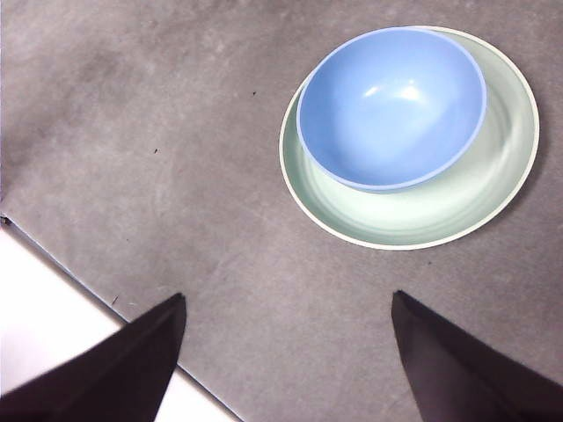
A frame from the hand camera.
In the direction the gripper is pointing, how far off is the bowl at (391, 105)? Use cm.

About 26.7 cm.

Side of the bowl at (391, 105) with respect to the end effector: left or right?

For the bowl at (391, 105), it's right.

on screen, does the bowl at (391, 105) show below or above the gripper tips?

In the picture, the bowl at (391, 105) is above the gripper tips.

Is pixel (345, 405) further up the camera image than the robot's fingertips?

No.

